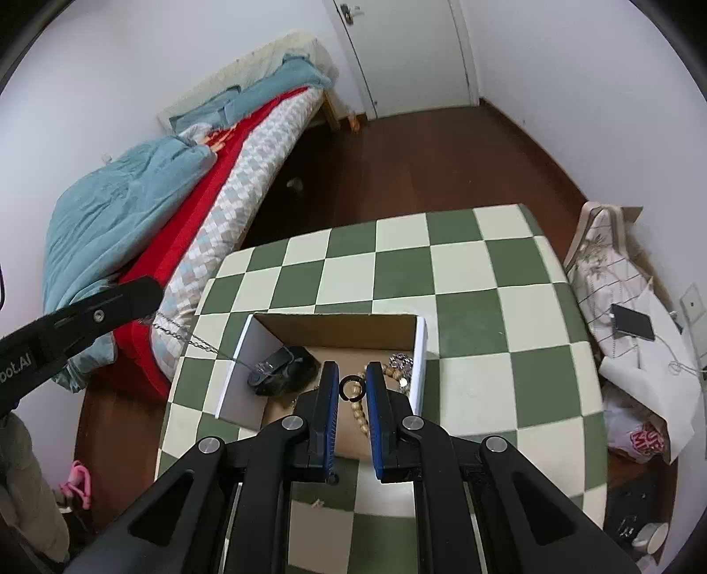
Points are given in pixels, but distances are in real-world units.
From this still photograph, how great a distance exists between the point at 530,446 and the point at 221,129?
2092 millimetres

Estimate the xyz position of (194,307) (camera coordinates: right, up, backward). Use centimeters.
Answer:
(-30.7, -1.4, -46.8)

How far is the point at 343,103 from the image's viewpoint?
171.7 centimetres

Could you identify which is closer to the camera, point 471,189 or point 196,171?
point 196,171

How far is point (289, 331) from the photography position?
0.963ft

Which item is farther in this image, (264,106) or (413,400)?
(264,106)

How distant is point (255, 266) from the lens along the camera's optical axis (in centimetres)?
43.9

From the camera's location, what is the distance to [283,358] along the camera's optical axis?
262 millimetres

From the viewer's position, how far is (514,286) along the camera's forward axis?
27.8 centimetres

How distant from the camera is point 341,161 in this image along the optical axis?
1511 millimetres

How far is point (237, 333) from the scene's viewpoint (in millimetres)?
366

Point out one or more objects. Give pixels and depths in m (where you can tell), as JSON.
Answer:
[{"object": "phone", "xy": [632, 322]}, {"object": "green-and-white checkered table", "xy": [477, 274], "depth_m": 0.302}, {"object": "thin chain", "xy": [195, 338]}, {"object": "wooden bead string", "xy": [360, 422]}, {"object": "small black ring", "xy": [352, 389]}, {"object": "open cardboard box", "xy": [336, 325], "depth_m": 0.259}]

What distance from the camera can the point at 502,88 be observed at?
1123mm

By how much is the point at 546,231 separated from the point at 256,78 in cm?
209.5

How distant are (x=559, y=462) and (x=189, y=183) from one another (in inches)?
38.66

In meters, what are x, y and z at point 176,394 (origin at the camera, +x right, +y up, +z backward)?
(-0.270, -0.144, -0.337)

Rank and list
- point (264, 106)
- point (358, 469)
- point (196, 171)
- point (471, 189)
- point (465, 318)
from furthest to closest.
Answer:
point (264, 106) → point (471, 189) → point (196, 171) → point (465, 318) → point (358, 469)

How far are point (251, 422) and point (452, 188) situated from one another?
116.9 centimetres
